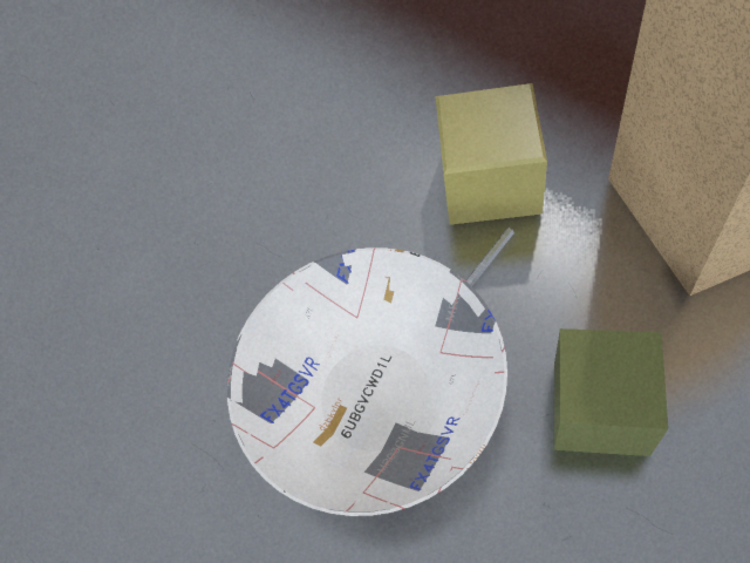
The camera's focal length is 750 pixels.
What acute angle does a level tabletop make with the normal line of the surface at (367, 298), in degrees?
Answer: 45
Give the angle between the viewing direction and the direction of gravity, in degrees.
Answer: 29
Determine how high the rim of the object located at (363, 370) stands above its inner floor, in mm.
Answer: 29
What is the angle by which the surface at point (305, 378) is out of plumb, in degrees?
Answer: 46
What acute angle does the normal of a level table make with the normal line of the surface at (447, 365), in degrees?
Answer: 44
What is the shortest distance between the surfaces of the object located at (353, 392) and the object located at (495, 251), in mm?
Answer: 24
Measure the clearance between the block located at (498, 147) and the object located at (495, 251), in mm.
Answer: 6
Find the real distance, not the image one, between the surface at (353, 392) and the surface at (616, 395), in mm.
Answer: 103
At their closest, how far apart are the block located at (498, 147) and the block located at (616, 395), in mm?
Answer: 70
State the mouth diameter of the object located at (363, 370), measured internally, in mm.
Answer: 101
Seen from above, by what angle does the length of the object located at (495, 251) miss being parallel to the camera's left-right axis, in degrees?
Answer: 51
